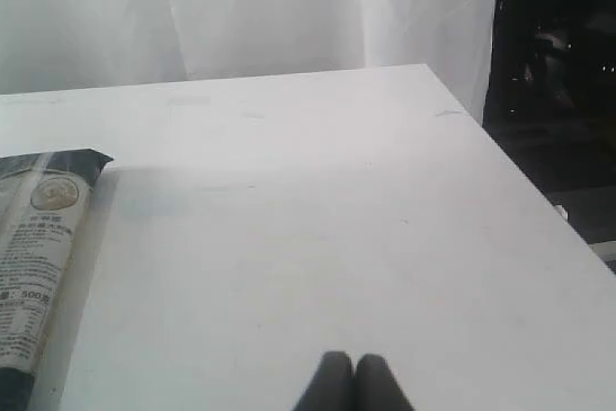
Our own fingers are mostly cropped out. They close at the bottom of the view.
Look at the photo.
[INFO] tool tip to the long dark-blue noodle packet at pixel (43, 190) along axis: 31 centimetres
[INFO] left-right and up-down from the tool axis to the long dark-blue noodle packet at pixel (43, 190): left 23 centimetres and down 4 centimetres
